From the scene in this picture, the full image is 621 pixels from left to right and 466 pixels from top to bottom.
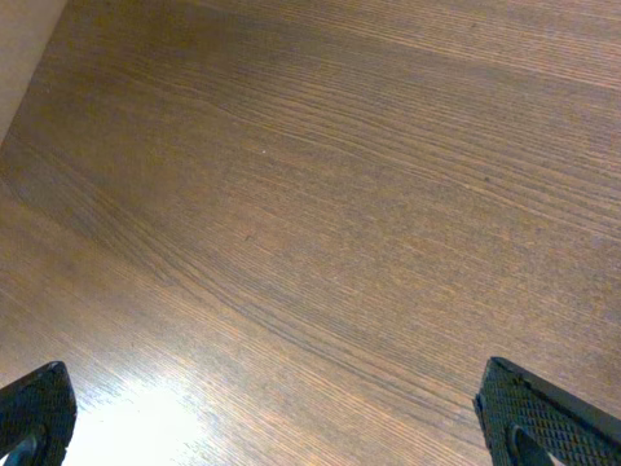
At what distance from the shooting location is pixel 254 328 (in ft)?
1.18

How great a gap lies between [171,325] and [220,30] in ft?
1.00

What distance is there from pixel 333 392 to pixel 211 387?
109mm

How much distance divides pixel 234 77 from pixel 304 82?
0.08 m

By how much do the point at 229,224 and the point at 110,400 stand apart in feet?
0.67

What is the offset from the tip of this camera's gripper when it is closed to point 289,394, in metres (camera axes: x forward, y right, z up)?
(0.246, -0.010, -0.097)

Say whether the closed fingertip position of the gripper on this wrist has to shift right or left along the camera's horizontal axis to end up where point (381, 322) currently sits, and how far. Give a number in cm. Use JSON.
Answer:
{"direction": "right", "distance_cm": 6.2}

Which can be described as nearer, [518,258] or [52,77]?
[518,258]

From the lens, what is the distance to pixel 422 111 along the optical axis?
355 mm

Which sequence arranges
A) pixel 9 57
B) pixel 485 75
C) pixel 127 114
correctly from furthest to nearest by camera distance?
pixel 9 57 → pixel 127 114 → pixel 485 75

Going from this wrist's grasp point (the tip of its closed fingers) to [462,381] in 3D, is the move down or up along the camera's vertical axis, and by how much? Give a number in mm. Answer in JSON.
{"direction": "down", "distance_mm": 72}

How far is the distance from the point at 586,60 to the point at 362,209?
0.20 m

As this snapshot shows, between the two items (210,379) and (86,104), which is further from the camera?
(86,104)

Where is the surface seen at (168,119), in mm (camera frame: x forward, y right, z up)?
(430, -149, 119)

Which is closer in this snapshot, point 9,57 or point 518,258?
point 518,258

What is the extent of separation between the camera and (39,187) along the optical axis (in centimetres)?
46.8

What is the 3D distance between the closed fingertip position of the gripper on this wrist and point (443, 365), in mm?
251

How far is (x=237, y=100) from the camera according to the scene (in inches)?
16.17

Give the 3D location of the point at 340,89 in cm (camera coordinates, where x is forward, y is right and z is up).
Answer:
(38.0, 2.7, 12.8)

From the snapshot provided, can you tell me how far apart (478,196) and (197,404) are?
0.29m

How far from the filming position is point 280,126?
0.39 meters

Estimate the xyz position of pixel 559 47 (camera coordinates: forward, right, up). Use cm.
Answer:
(33.5, 19.1, 14.3)

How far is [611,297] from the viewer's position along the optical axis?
0.965 ft

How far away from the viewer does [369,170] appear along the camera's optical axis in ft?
1.18

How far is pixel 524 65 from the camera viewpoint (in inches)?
13.36

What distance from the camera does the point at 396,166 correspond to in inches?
13.88

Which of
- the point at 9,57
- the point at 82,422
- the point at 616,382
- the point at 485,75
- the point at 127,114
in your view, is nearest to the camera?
the point at 616,382
